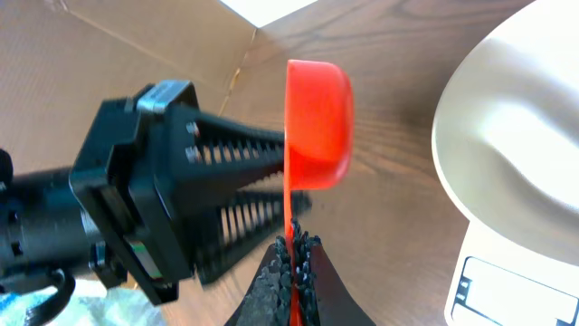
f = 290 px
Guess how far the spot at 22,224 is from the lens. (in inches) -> 5 inches
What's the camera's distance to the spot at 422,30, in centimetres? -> 38 centimetres
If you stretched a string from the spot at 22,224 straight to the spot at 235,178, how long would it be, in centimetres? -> 9 centimetres
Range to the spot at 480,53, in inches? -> 8 inches
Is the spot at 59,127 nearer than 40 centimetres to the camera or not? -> no
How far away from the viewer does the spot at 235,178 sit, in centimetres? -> 13 centimetres
